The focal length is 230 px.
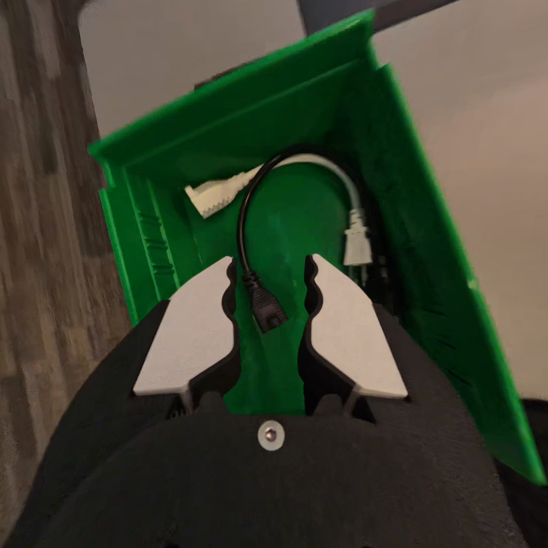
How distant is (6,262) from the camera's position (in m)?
1.265

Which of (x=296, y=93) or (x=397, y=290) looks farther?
(x=397, y=290)

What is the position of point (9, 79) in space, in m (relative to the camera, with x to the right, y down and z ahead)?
(-1.467, -1.081, 1.276)

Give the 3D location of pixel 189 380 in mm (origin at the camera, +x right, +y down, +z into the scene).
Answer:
(-23, 29, 64)

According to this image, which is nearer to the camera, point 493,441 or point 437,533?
point 437,533

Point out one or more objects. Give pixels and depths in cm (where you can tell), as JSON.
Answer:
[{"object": "white power cable", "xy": [213, 192]}, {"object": "green bin", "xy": [415, 207], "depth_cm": 15.0}]

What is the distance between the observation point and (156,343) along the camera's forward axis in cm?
7.4

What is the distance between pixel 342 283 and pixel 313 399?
17.2 cm

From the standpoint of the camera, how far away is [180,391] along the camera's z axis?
6.1 cm

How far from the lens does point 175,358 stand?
0.227 ft

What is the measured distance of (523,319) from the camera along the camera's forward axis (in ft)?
0.678

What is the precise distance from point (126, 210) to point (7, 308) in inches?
68.50

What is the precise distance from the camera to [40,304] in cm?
122.0

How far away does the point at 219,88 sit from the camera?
15.5 cm

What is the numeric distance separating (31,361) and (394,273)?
1793 mm

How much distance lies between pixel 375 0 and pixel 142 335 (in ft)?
1.199

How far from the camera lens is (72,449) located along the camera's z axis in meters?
0.050

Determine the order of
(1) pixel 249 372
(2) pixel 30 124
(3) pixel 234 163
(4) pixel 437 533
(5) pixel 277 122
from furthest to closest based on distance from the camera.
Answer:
(2) pixel 30 124 > (1) pixel 249 372 > (3) pixel 234 163 > (5) pixel 277 122 > (4) pixel 437 533
